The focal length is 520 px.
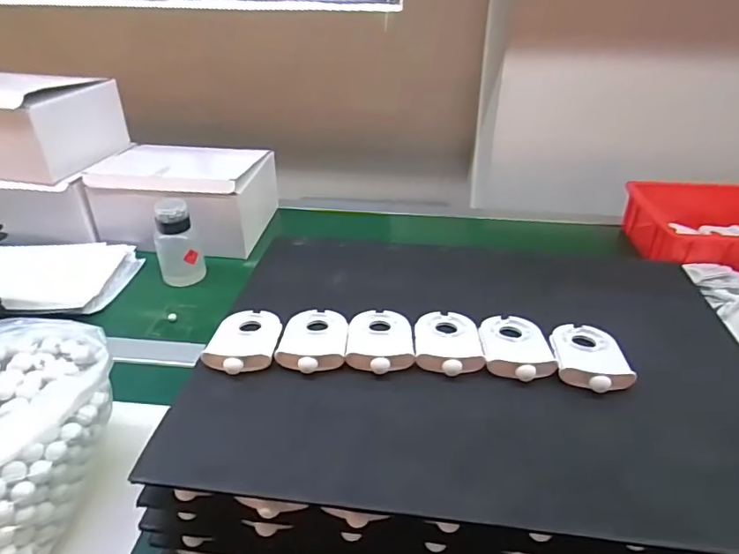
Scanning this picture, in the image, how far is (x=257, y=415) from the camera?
0.40 m

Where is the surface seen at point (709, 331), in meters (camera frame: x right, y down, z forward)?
(0.308, 0.049, 0.467)

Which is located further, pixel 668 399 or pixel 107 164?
pixel 107 164

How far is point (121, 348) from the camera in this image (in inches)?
21.63

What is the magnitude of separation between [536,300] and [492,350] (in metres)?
0.11

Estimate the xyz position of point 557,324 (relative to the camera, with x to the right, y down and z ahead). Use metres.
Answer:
(0.177, 0.044, 0.485)

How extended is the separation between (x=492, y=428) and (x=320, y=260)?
0.927 ft

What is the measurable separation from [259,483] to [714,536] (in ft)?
0.93

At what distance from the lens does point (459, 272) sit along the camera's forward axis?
0.57m

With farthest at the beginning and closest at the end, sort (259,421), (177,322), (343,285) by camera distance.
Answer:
(177,322) → (343,285) → (259,421)

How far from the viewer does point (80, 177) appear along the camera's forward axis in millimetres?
771

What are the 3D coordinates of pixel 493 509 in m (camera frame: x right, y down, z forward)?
(0.080, 0.151, 0.334)

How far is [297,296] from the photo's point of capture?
1.734ft

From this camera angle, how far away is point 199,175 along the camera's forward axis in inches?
30.38

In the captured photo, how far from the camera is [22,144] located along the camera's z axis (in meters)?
0.73

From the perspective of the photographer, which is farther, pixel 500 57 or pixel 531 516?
pixel 500 57

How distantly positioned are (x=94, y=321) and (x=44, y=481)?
0.33m

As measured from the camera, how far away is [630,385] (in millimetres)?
422

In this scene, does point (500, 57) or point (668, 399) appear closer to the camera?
point (668, 399)

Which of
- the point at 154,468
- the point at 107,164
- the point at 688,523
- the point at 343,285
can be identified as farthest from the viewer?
the point at 107,164

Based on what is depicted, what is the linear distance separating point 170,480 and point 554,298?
0.39 metres

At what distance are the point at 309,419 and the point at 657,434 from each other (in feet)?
0.85

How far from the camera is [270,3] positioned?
158.7 centimetres
